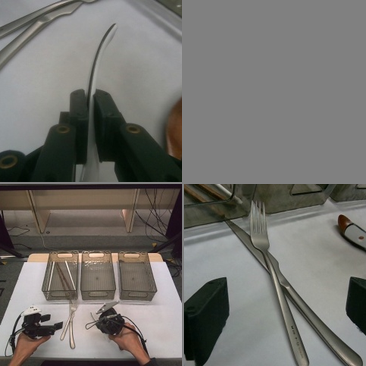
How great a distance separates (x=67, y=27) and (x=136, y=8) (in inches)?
3.12

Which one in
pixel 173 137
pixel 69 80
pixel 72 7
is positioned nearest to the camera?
pixel 173 137

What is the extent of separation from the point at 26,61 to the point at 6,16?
0.219 ft

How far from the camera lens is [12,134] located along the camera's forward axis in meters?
0.146

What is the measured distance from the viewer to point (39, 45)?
174 mm

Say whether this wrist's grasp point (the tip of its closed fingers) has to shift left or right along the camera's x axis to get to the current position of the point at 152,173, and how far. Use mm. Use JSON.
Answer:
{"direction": "right", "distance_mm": 20}

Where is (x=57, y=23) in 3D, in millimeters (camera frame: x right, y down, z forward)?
(-38, -77, 183)

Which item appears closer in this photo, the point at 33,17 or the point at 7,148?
the point at 7,148

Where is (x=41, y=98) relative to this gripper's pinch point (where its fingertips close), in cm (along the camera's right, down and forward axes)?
(-4.5, 0.1, 4.4)

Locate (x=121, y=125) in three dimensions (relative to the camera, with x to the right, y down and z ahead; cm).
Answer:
(1.3, 1.5, 7.4)

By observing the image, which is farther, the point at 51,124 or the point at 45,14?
the point at 45,14

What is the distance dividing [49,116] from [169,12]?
169mm

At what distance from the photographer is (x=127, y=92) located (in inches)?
6.31

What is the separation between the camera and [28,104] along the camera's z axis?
154 millimetres

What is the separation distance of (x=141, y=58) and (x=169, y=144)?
0.083m

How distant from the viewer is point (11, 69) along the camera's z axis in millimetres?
165

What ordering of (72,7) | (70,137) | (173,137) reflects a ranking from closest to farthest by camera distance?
(70,137) → (173,137) → (72,7)

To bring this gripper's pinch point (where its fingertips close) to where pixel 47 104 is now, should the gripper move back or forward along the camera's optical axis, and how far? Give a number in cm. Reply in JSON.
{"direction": "forward", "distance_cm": 4.2}

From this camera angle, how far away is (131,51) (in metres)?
0.173

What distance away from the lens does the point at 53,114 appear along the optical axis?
152mm

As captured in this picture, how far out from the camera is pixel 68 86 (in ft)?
0.527

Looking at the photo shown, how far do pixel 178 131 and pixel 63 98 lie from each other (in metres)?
0.101

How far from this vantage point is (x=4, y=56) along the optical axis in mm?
166

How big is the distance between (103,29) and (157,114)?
0.102 metres

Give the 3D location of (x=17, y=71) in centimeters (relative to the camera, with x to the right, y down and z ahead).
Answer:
(-7.7, -2.0, 16.4)

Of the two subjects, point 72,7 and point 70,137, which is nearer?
point 70,137

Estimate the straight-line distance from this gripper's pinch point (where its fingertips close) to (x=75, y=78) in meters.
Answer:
0.056
